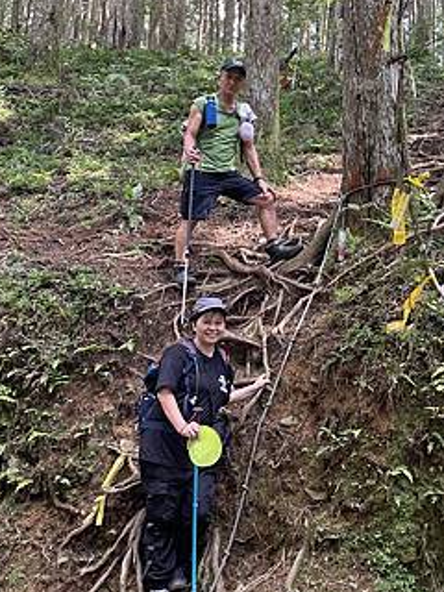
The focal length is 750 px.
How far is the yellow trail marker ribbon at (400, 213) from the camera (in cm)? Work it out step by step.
Edges: (400, 188), (400, 245)
True span ≈ 36.1 cm
Apparent span = 245 − 188 = 57 px
Depth = focal length × true span ÷ apparent span = 750 × 36.1 ÷ 57 = 475.0 cm
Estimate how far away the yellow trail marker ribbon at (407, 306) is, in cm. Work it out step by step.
Edges: (433, 272), (388, 333)
True span ≈ 42.9 cm
Apparent span = √((433 − 388)² + (333 − 272)²) = 76 px
Depth = focal length × true span ÷ apparent span = 750 × 42.9 ÷ 76 = 423.4 cm
